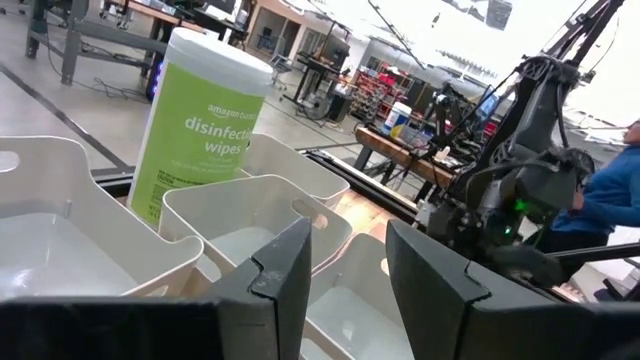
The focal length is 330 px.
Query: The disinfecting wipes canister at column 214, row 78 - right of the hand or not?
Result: no
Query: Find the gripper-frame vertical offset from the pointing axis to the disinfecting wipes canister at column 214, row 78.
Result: 4.4 centimeters up
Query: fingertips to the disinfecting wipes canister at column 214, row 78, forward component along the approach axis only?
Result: roughly 21.4 centimeters
